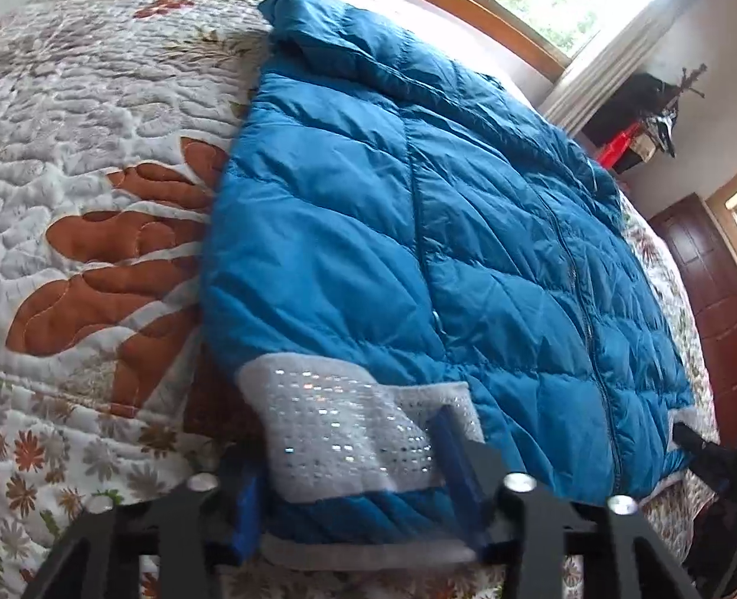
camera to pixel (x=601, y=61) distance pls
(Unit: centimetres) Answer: 144.4 centimetres
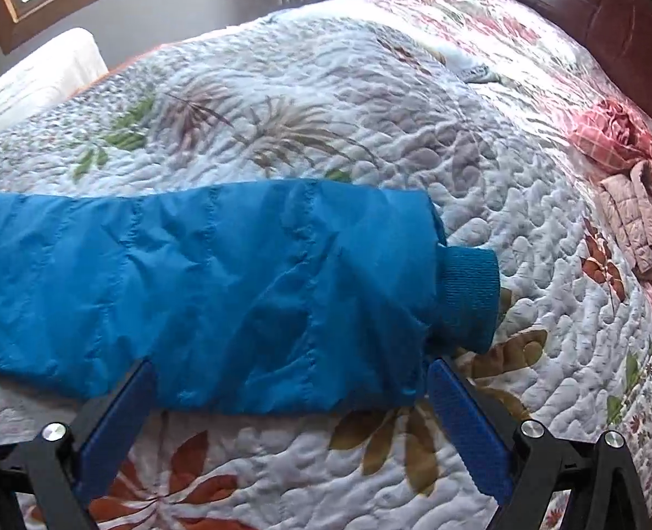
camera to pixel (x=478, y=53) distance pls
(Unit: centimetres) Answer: 91.7 centimetres
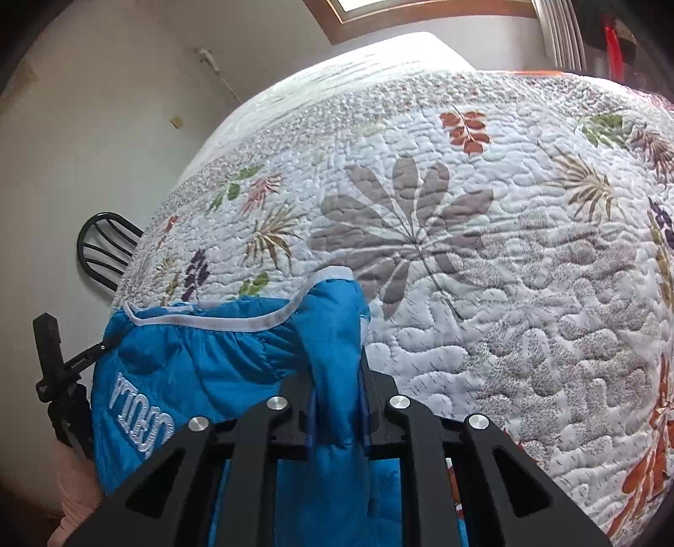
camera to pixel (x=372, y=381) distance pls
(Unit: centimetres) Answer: 8.9 centimetres
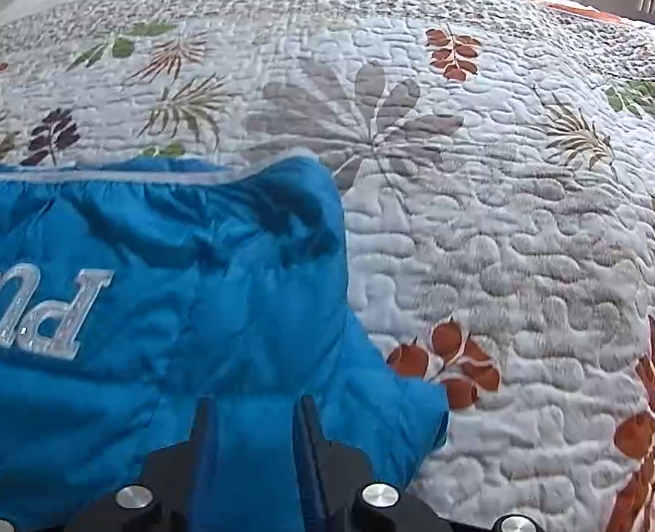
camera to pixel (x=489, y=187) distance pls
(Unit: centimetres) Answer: 28.9 centimetres
